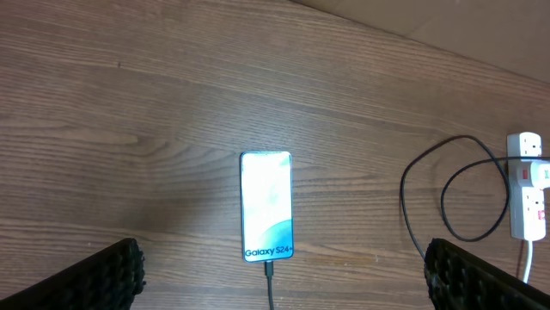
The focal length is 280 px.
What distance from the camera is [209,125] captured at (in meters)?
0.401

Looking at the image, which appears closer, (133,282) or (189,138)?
(133,282)

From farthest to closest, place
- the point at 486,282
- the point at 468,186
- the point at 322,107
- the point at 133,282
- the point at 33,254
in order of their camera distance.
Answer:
1. the point at 468,186
2. the point at 322,107
3. the point at 33,254
4. the point at 133,282
5. the point at 486,282

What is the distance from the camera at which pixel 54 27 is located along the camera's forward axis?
35.5 cm

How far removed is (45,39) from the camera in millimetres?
352

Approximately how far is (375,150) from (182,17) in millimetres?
365

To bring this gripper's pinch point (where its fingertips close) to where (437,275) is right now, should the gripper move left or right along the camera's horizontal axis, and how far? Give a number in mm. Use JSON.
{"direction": "right", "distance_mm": 51}

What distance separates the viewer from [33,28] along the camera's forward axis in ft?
1.143

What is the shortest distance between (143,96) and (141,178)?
112mm

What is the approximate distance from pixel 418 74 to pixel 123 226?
537 mm

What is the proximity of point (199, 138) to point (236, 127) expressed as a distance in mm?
55

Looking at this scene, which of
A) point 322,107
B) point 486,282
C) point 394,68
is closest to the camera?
point 486,282

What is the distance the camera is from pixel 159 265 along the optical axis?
37.2 centimetres

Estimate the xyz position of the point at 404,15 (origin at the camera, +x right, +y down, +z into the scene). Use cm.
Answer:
(20.6, -22.3, 44.4)

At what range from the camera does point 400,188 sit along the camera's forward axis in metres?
0.482

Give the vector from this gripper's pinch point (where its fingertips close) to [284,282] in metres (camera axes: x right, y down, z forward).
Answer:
(0.013, 0.157, 0.323)

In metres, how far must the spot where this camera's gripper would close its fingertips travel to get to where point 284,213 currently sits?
0.324

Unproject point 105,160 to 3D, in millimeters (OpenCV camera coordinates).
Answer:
(-222, 7, 361)

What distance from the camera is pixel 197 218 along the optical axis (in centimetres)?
38.9

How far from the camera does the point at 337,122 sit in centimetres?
45.6

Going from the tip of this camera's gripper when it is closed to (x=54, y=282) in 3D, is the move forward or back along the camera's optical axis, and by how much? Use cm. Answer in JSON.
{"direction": "back", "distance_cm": 3.1}

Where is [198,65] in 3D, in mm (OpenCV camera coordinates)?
(-112, -129, 401)

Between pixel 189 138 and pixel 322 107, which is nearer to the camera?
pixel 189 138

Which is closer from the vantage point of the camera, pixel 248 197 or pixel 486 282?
pixel 486 282

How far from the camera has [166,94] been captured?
0.387m

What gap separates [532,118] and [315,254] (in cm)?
55.0

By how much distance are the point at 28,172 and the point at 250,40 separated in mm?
340
